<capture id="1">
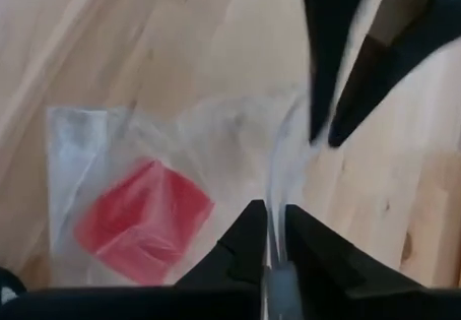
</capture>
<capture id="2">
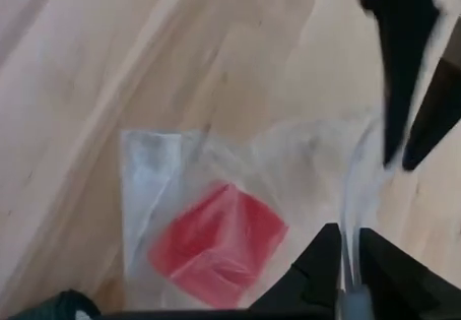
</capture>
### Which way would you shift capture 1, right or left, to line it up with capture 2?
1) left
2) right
2

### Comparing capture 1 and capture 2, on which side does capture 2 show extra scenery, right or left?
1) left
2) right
1

